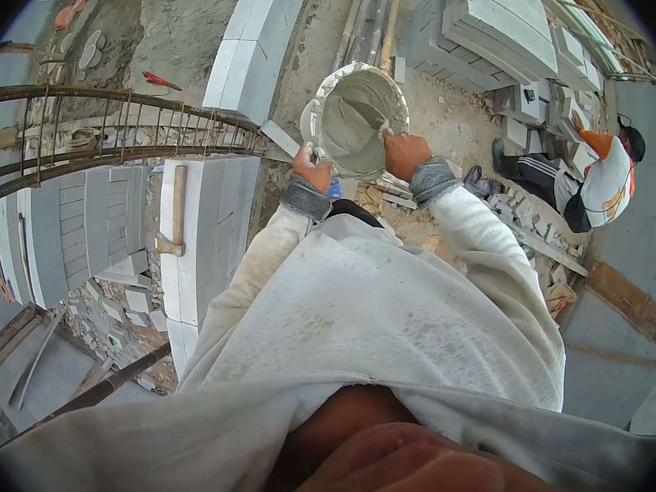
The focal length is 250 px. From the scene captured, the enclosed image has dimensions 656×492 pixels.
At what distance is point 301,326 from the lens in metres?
0.259

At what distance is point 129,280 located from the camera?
147.8cm

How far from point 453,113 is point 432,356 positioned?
77.72 inches

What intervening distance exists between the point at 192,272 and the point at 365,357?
0.757 metres

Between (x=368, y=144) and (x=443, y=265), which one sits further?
(x=368, y=144)

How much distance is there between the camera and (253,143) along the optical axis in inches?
53.95

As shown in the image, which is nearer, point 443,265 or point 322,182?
point 443,265

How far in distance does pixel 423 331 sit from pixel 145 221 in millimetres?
1996

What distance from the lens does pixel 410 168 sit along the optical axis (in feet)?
1.306

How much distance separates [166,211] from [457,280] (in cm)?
81.2

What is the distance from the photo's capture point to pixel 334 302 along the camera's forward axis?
284 mm

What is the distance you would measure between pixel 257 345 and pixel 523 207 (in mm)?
2431

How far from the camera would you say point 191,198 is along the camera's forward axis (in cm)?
68.6

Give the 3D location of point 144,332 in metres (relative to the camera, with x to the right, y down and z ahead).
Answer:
(-1.911, 0.888, 2.000)

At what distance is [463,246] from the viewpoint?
37.4cm

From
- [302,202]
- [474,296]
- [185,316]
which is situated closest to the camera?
[474,296]

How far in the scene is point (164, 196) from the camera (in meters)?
0.678

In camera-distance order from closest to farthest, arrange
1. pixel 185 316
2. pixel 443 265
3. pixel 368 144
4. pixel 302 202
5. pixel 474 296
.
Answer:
1. pixel 474 296
2. pixel 443 265
3. pixel 302 202
4. pixel 368 144
5. pixel 185 316

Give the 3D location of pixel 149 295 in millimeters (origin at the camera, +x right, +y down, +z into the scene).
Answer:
(-1494, 400, 1692)

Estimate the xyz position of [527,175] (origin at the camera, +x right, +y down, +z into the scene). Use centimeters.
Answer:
(138.3, -50.0, 129.4)

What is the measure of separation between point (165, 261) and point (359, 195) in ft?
4.348

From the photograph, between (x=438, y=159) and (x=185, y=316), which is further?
(x=185, y=316)

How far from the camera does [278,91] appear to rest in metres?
1.272
